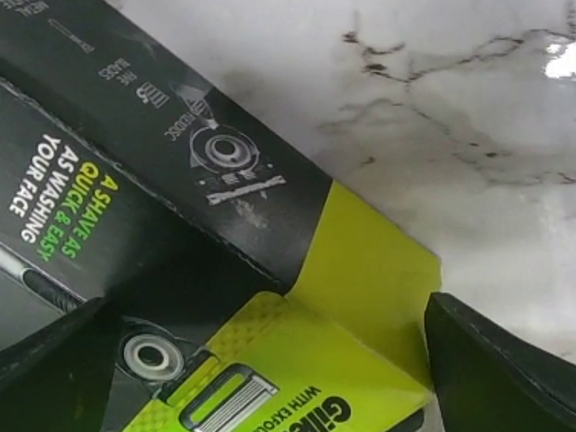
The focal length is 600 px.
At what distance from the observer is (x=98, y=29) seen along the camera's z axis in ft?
0.502

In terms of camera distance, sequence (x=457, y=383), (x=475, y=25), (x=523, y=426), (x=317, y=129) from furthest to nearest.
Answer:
(x=317, y=129) > (x=475, y=25) > (x=457, y=383) > (x=523, y=426)

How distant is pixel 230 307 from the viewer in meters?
0.136

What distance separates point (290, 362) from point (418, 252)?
5.8cm

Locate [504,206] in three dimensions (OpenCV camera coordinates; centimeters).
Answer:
(6.1, -0.3, 17.0)

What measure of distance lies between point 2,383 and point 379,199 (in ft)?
0.381

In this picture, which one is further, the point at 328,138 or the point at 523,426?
the point at 328,138

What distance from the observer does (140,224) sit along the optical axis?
5.11 inches

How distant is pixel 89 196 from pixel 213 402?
6.2 centimetres

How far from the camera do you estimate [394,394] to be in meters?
0.141

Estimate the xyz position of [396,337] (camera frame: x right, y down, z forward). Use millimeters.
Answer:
(26, 29, 142)

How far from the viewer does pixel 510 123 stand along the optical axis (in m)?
0.158

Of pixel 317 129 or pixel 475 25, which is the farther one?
pixel 317 129

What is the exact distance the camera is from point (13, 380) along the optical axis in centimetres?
9.2

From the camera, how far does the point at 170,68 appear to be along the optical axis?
0.532ft

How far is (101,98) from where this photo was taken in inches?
5.30

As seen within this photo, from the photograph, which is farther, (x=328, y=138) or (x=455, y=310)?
(x=328, y=138)

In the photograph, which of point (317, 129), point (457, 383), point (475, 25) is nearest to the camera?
point (457, 383)

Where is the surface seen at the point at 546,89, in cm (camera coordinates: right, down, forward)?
(6.5, -3.2, 15.2)

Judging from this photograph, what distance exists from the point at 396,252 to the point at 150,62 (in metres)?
0.084

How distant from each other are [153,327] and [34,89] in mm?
60

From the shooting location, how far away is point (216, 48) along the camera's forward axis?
16.6 cm

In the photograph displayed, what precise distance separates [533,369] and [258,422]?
83 millimetres
